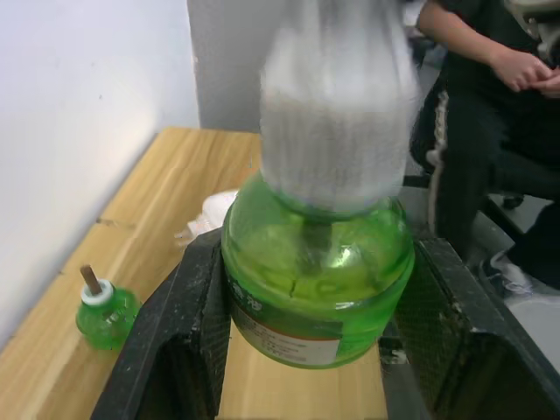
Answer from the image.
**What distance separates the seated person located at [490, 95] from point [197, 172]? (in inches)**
31.8 in.

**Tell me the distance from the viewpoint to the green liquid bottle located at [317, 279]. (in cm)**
6.3 cm.

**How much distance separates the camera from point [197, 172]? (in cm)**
47.1 cm.

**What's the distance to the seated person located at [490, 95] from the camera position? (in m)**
0.876 m.

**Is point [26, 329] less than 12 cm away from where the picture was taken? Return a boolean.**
False

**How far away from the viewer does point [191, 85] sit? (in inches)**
28.5 in.

